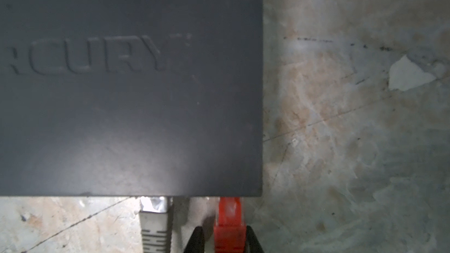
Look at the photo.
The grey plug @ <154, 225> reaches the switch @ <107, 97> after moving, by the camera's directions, 0.01m to the left, 0.05m up and 0.01m back.
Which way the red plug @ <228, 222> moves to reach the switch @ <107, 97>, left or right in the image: left.
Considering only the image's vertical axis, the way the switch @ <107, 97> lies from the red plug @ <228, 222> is up.
